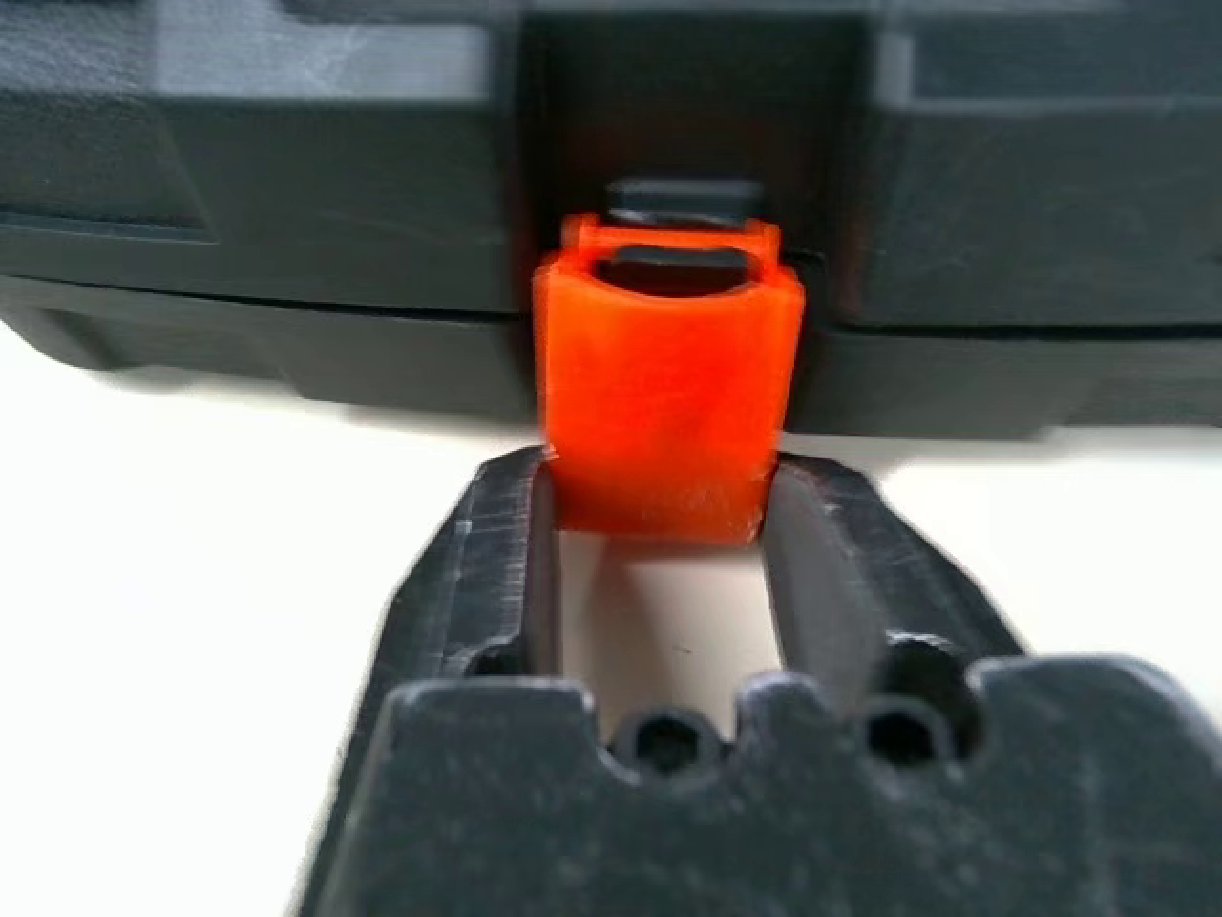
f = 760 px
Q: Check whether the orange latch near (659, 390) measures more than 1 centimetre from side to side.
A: yep
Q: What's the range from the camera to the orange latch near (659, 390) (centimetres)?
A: Maybe 8.4 centimetres.
